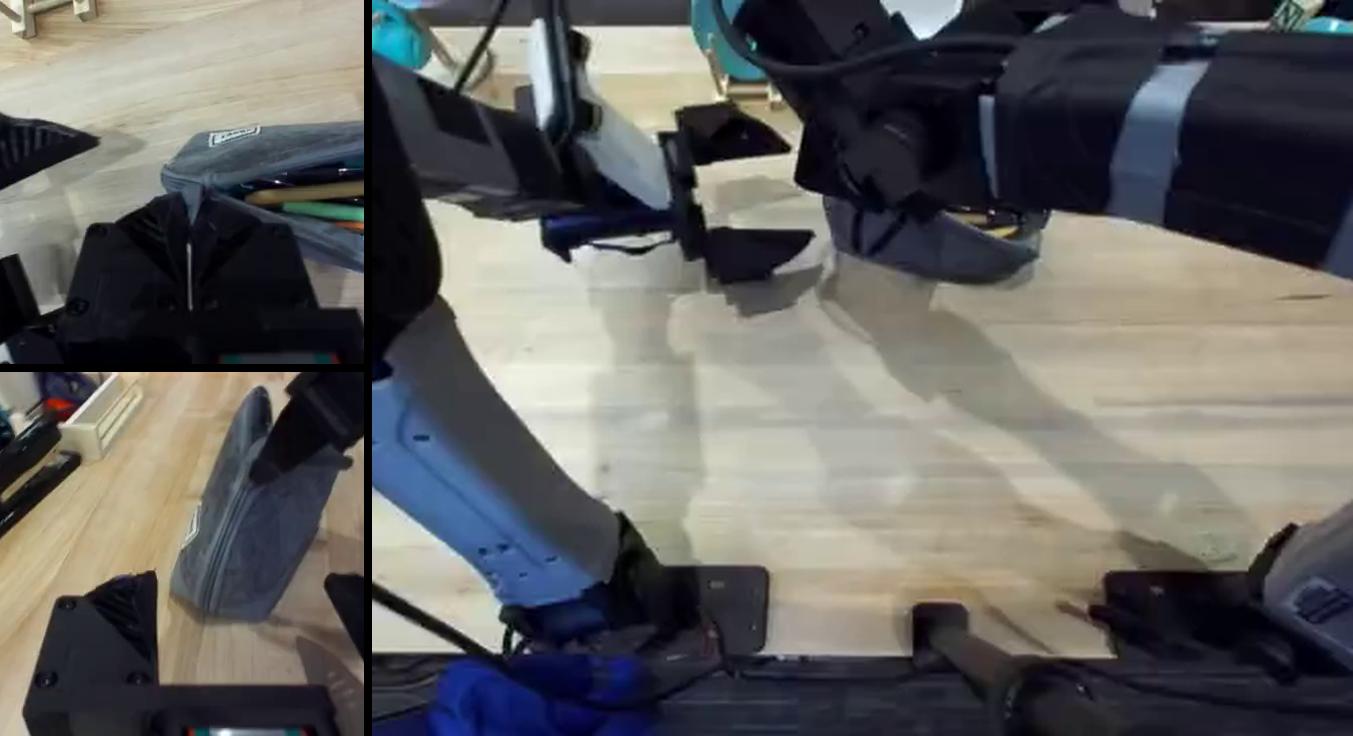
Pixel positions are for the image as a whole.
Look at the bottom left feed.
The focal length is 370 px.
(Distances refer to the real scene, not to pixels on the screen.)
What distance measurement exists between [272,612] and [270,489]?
0.095 metres

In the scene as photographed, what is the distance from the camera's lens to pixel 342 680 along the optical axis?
9.54 inches

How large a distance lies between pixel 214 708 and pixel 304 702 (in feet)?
0.084

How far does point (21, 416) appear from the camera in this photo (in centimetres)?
44.1

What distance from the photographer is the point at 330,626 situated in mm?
272

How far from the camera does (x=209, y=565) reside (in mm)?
247

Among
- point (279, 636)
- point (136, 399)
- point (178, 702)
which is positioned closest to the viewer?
point (178, 702)

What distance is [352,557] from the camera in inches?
12.58

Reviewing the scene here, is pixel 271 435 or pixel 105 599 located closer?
pixel 105 599

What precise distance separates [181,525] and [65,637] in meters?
0.231

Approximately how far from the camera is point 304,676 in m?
0.245

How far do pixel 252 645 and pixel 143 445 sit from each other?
0.311 m

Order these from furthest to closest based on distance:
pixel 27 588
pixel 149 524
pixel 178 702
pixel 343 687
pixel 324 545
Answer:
pixel 149 524 → pixel 324 545 → pixel 27 588 → pixel 343 687 → pixel 178 702

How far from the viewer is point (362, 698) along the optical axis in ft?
0.767

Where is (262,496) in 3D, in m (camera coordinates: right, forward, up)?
(0.051, 0.242, 0.037)

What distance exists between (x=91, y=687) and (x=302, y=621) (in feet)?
0.637

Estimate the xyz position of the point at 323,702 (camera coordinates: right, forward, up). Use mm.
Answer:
(39, 106, -42)

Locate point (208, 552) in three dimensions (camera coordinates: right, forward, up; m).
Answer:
(0.018, 0.250, 0.001)

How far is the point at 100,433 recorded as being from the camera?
0.455 metres

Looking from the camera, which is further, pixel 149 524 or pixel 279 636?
pixel 149 524

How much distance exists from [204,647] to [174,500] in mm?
176

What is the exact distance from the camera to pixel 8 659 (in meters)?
0.261

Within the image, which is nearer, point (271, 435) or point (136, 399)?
point (271, 435)
